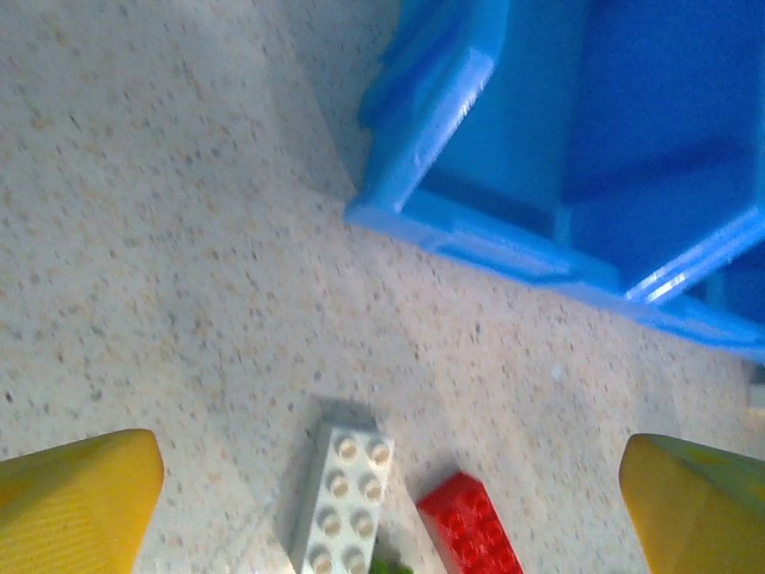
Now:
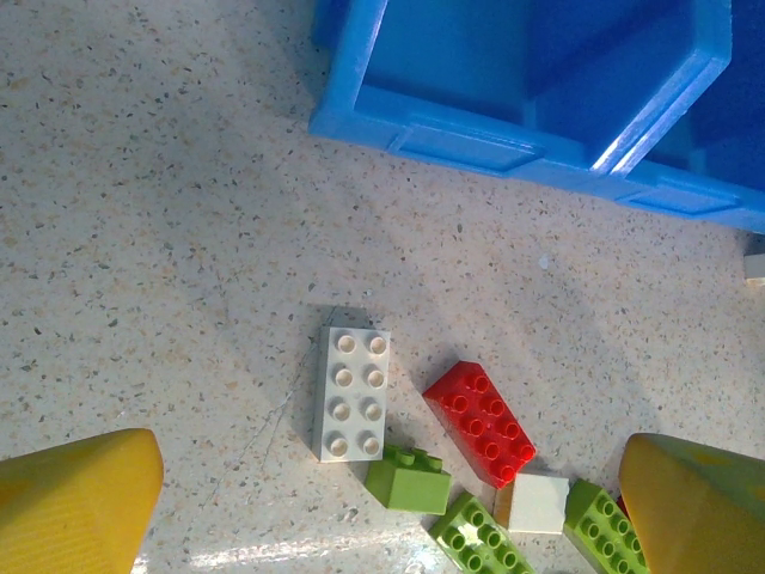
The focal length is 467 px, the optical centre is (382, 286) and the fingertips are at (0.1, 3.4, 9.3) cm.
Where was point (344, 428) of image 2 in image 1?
[332, 543]
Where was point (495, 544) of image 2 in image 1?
out of view
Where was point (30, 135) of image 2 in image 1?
[44, 180]
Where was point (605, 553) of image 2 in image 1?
out of view
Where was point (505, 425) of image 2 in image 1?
[499, 552]
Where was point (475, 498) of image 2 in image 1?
out of view
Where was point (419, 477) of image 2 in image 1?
out of view
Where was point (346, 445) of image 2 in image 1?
[330, 563]
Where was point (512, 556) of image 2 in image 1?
out of view
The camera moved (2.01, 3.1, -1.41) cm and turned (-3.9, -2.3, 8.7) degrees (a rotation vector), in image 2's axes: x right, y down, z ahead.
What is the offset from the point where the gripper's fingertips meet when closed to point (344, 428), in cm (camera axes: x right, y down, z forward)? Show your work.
Match in image 1: (332, 543)
Lens distortion: small
With the camera's turn undone = (332, 543) rotated by (3.9, 2.3, -8.7) degrees = (388, 506)
Parallax in y = 506 − 428 = 78 px
Pixels from centre = 506 − 286 = 220 px
Depth = (focal length × move down − pixels from centre × move ahead) / parallax = (467 × 3.1 − 220 × (-1.41)) / 78 = (1447.7 − (-310.2)) / 78 = 1757.9 / 78 = 22.5 cm
Right of the camera = (x − centre x) × depth / focal length = (344 − 382) × 22.5 / 467 = -1.8 cm
Down from the camera = (y − centre y) × depth / focal length = (428 − 286) × 22.5 / 467 = 6.8 cm
Offset = (right, down, depth) − fingertips = (-1.8, 6.8, 22.5) − (0.1, 3.4, 9.3) = (-1.9, 3.4, 13.2) cm
Between the fingers? no
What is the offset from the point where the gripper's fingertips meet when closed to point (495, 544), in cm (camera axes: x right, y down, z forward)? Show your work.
Match in image 1: out of view, so can't triangulate
Depth ≈ 25.2 cm
Right of the camera ≈ 6.2 cm
Down from the camera ≈ 14.1 cm
Offset = (right, down, depth) − fingertips = (6.2, 14.1, 25.2) − (0.1, 3.4, 9.3) = (6.1, 10.7, 15.9) cm
Between the fingers? no
